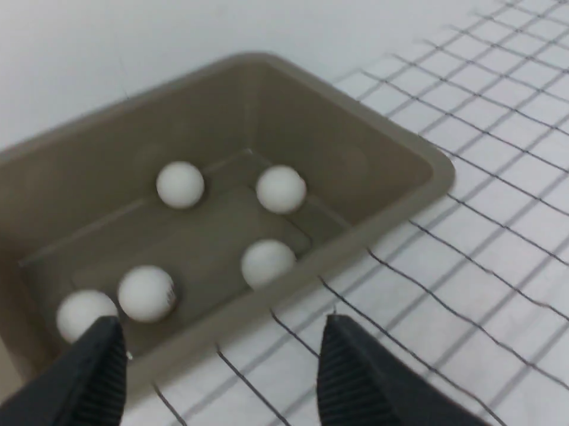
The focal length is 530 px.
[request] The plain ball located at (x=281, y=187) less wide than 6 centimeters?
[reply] Yes
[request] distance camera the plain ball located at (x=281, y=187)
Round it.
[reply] 48 centimeters
